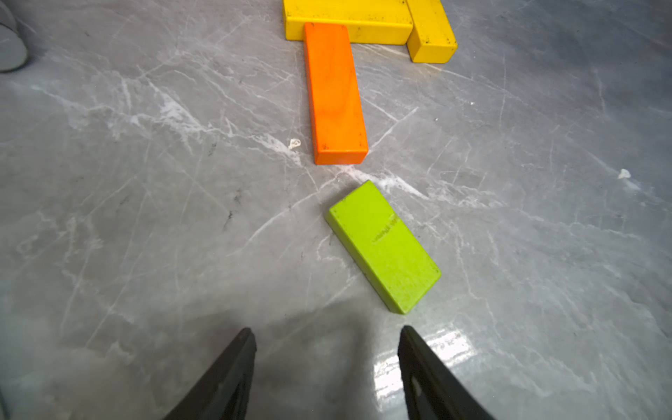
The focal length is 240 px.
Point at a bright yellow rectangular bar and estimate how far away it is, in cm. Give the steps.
Location: (379, 22)
Endpoints: (284, 22), (412, 22)
Size in pixels = 412 - 284 = 128 px
True size ≈ 9.0 cm
Depth = focal length × true size / size in pixels = 240 × 9.0 / 128 = 16.9 cm
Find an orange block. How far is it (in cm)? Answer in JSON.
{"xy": [339, 132], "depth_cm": 13.0}
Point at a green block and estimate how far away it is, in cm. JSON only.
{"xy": [397, 266], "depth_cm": 11.4}
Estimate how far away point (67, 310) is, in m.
0.097
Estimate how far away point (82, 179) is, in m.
0.113
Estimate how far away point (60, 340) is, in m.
0.094
